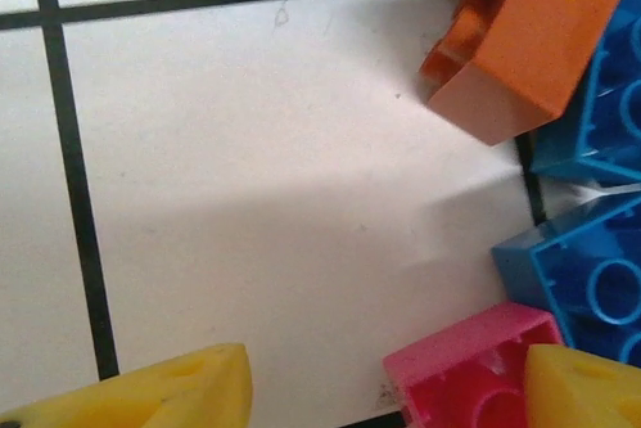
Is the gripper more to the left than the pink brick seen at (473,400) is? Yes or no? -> yes
